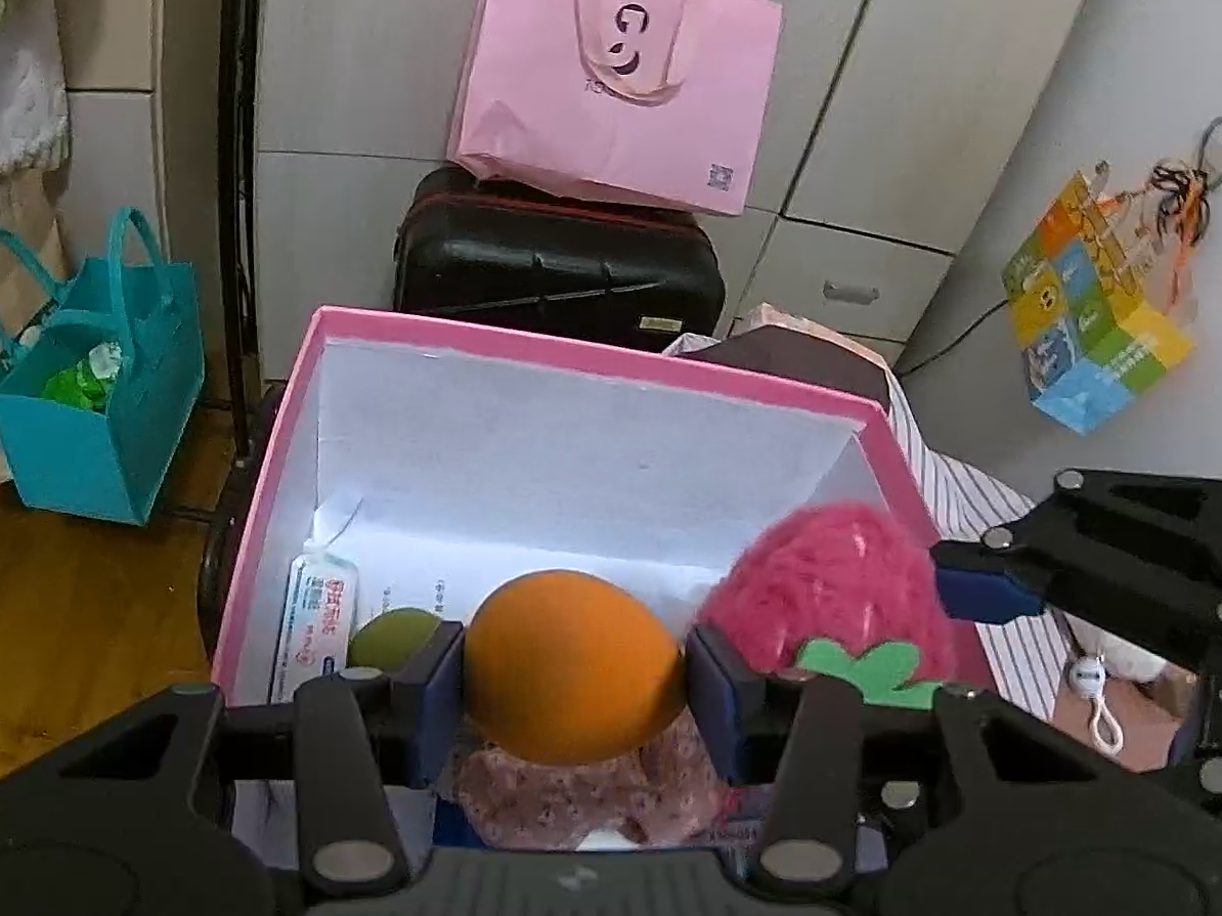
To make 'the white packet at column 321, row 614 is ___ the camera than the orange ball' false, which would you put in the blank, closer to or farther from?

closer to

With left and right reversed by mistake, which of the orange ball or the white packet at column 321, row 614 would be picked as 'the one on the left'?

the orange ball

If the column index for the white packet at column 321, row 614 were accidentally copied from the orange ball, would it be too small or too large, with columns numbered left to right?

too large

